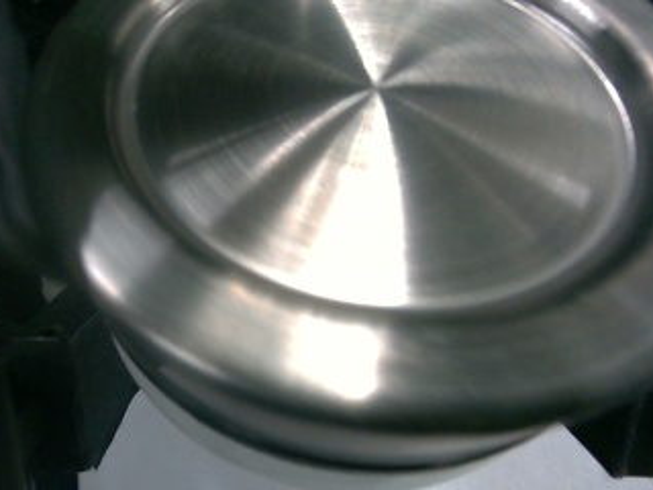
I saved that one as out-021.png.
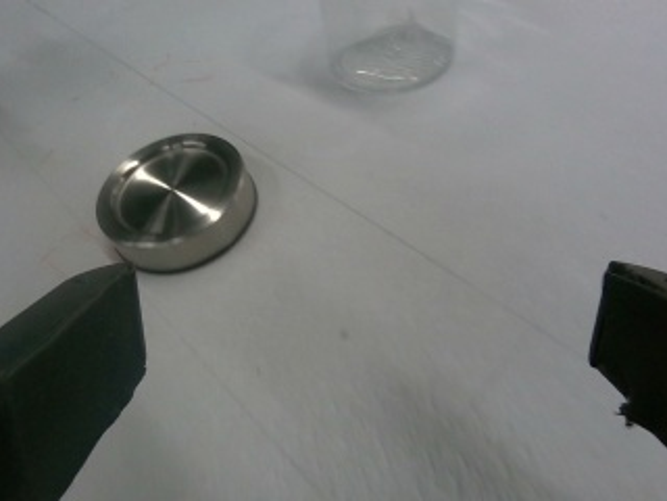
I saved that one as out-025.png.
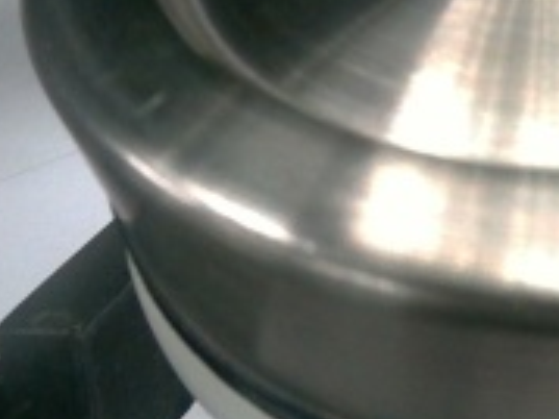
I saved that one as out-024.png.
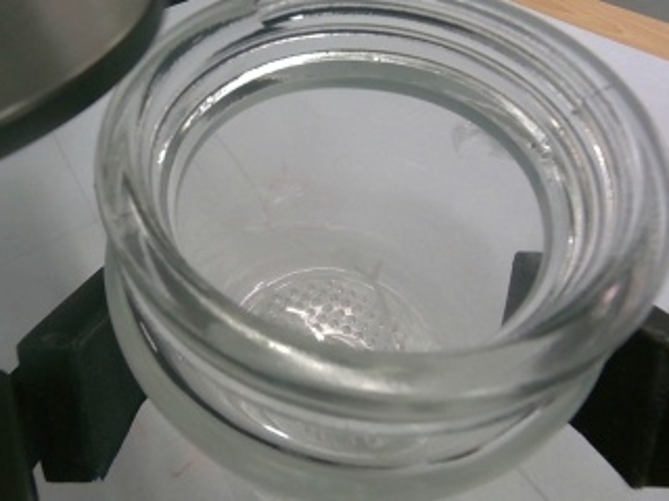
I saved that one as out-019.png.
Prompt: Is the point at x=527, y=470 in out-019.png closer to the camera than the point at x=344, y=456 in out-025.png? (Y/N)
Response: N.

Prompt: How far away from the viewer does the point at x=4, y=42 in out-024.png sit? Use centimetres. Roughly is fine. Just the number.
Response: 32

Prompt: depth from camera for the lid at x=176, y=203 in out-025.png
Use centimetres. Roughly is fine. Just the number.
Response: 20

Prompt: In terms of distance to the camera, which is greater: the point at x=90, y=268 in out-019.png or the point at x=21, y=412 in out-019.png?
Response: point at x=90, y=268 in out-019.png

